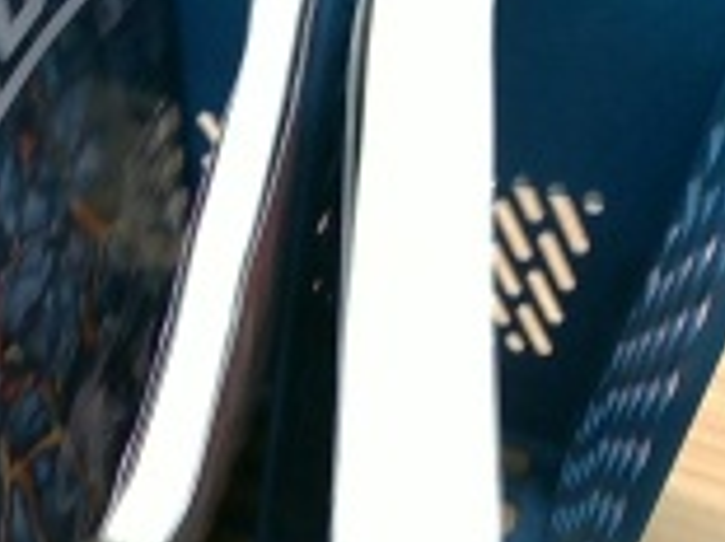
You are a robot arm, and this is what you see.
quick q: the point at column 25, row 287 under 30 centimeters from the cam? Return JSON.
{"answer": true}

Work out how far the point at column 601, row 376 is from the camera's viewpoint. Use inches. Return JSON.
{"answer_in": 14.0}

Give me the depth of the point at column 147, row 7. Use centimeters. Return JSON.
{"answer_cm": 28.0}

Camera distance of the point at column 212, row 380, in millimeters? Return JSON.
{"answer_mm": 119}

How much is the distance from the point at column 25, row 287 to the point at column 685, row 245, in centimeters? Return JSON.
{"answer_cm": 16.2}

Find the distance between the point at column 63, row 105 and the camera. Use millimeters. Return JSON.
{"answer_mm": 245}

